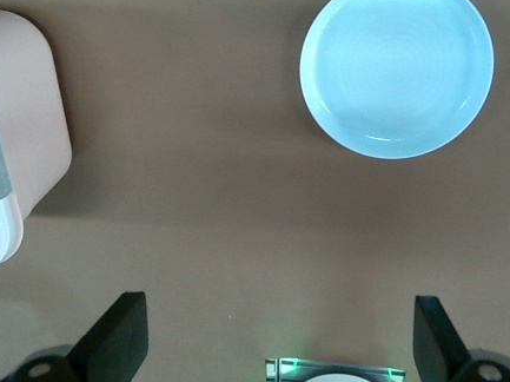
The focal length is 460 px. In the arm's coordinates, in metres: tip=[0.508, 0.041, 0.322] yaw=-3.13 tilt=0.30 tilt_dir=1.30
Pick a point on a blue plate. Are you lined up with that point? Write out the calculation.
Blue plate: pixel (396, 66)
Where the gripper would land: (328, 73)
Error right in the image ≈ 0.067 m
Error up in the image ≈ 0.007 m
Image right, in the arm's axes = (cos(yaw), sin(yaw)) = (cos(-3.13), sin(-3.13)) = (-1.000, -0.012)
Image up, in the arm's axes = (-sin(yaw), cos(yaw)) = (0.012, -1.000)
Move = error right × image right + error up × image up = 0.067 × (-1.000, -0.012) + 0.007 × (0.012, -1.000) = (-0.067, -0.008) m
Target = tip + move = (0.508, 0.041) + (-0.067, -0.008) = (0.441, 0.033) m
Distance to move = √((-0.067)² + (-0.008)²) = 0.067 m
Lined up (within 0.02 m)? 0.067 ≥ 0.02, so no
